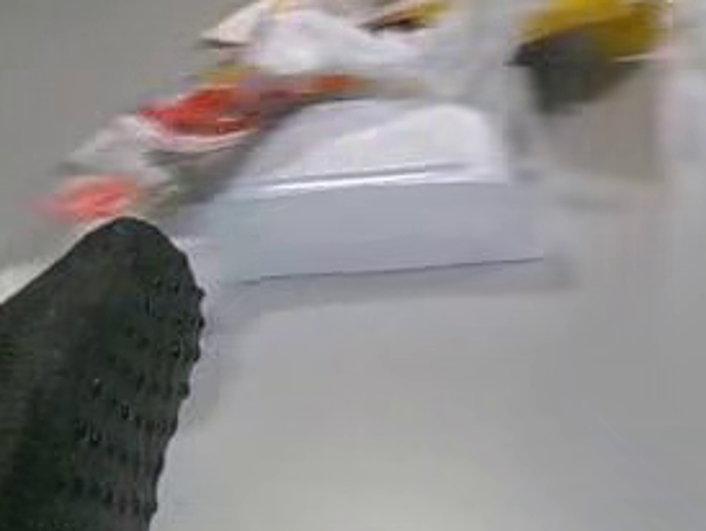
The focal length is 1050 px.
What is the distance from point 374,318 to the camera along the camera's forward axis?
336 millimetres

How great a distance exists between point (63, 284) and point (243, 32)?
41.0cm

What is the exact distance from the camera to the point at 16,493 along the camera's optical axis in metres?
0.066

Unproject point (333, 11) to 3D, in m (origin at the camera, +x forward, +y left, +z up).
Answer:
(0.468, 0.009, 0.115)

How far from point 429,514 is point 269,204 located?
0.135m

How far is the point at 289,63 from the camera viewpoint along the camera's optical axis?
1.260 feet

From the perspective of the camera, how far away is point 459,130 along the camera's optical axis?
1.252 feet

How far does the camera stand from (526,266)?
1.152 ft

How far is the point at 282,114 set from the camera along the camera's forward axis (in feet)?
1.316

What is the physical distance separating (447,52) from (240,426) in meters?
0.181

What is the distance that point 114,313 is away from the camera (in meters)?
0.083

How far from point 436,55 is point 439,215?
8.5cm

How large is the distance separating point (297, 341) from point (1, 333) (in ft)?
0.828

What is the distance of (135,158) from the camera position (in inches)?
14.92

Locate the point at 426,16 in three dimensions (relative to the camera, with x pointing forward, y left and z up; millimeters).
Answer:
(441, -31, 107)

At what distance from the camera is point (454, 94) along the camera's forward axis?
408 millimetres

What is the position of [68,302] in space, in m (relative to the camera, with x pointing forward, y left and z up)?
(0.082, 0.022, -0.003)

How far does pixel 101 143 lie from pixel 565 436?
0.205 meters
